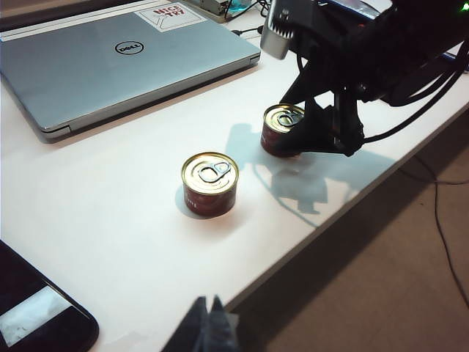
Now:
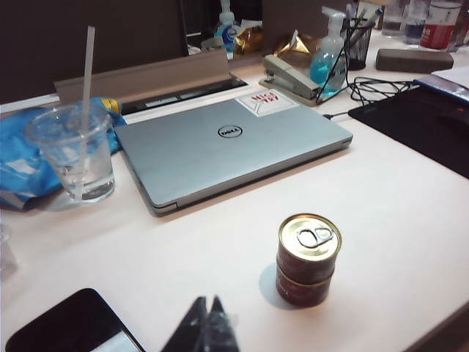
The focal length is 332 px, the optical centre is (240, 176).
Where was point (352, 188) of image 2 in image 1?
[259, 104]
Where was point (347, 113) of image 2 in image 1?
[257, 29]
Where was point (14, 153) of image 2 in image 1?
out of view
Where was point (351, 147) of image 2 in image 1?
[259, 65]
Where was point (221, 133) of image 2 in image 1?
[119, 49]
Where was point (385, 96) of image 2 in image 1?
hidden
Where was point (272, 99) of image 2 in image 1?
[178, 13]
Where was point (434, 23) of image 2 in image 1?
out of view
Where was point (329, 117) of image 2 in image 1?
[238, 33]
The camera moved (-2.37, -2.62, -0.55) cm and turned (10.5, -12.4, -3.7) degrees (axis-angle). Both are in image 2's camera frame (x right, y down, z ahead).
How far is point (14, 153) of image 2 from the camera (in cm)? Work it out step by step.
Same point in image 1: out of view, so can't triangulate
Estimated depth ≈ 48.2 cm
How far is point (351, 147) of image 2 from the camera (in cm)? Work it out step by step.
Same point in image 1: (259, 65)
Lens distortion: small
Corrected for the turn = (259, 65) rotated by (-10.5, 12.4, 3.7) degrees = (336, 130)
Disparity in y = 130 − 147 = -17 px
Pixels from centre = 130 − 176 = -46 px
Depth = (focal length × move down − pixels from centre × move ahead) / disparity = (332 × (-2.62) − (-46) × (-0.55)) / (-17) = (-869.84 − 25.3) / (-17) = -895.14 / (-17) = 52.7 cm
